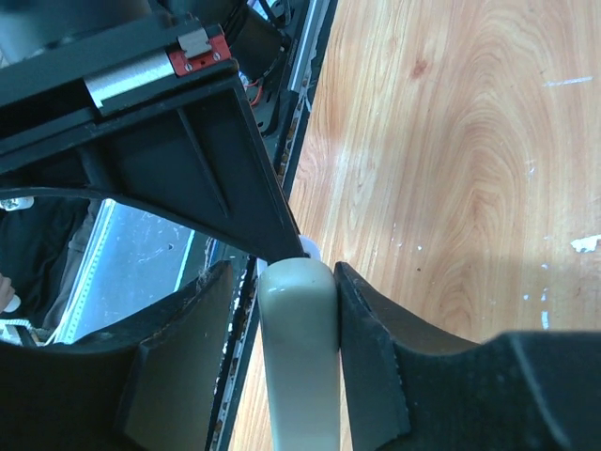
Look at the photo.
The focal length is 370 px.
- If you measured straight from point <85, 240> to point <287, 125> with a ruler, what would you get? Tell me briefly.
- The distance from point <85, 240> to point <287, 125> is 32.8 in.
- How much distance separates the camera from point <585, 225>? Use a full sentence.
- From the viewpoint of this photo, point <585, 225> is 7.0 in away.
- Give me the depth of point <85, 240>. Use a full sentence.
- In this image, the depth of point <85, 240> is roughly 38.9 in.
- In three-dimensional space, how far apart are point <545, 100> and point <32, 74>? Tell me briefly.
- The Euclidean distance from point <545, 100> to point <32, 74> measures 9.7 in.
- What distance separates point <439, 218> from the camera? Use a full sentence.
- The distance between the camera and point <439, 218> comes out to 9.2 in.
